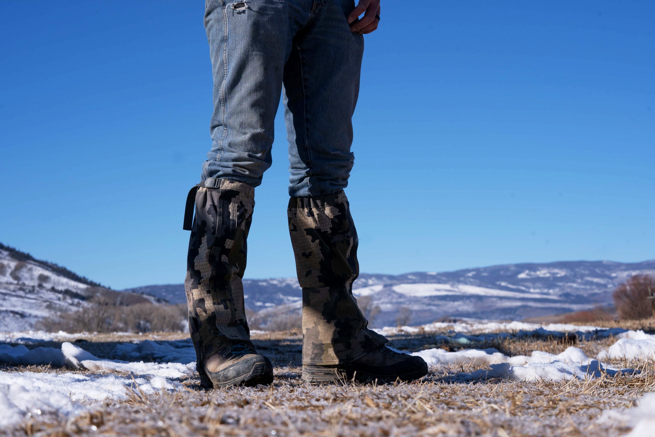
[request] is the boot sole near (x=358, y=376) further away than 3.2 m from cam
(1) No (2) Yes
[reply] (1)
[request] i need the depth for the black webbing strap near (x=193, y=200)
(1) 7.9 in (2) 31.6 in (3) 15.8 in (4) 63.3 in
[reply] (4)
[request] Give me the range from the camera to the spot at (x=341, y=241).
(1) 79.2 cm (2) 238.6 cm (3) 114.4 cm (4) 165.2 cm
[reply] (4)
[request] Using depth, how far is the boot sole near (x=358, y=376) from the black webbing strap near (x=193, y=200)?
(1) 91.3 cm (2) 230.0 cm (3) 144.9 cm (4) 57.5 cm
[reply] (4)
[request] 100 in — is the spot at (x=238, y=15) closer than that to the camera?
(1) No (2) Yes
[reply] (2)
